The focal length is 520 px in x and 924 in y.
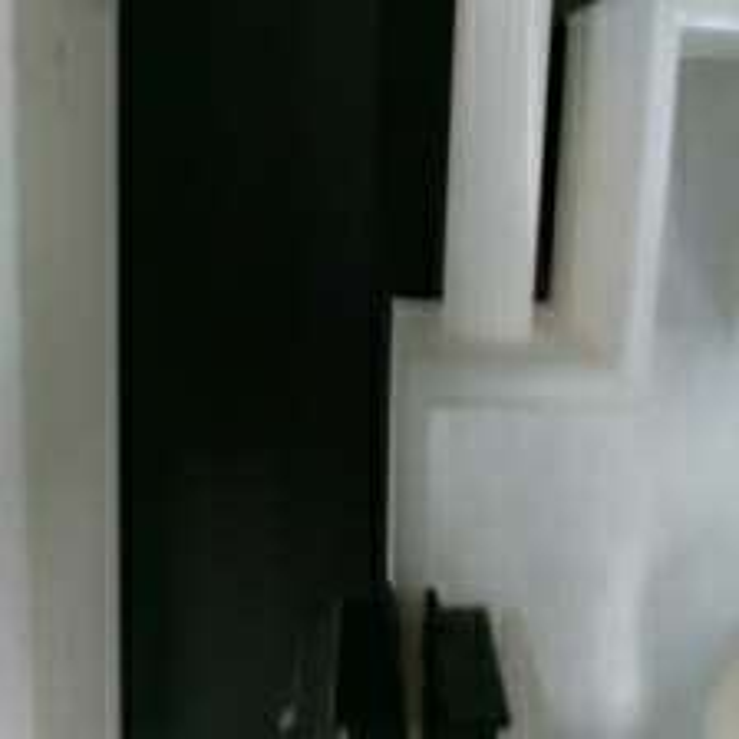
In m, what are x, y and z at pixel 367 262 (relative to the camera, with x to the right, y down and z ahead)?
(-0.001, -0.011, 0.102)

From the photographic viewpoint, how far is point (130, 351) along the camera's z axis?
0.104 meters

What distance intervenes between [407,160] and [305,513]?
0.046 metres

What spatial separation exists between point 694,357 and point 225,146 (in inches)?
3.96

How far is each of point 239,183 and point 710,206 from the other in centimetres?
9.6

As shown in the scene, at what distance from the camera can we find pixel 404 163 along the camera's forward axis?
100 mm

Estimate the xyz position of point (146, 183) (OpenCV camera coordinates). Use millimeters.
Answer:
(-43, -19, 98)

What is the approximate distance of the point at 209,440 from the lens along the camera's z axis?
0.106 meters

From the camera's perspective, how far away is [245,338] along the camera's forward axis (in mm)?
103

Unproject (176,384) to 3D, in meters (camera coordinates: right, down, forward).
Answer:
(-0.039, 0.002, 0.104)

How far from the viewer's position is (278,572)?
0.110 m

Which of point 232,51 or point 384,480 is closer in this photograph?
point 232,51

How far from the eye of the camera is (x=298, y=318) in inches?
4.06

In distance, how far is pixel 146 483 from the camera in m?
0.106

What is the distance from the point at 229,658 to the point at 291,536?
0.82 inches

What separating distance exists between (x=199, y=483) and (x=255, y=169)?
0.124 ft

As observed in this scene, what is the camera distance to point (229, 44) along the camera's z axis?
3.76 inches

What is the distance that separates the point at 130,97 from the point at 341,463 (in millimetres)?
56

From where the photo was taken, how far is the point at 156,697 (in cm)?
11.2
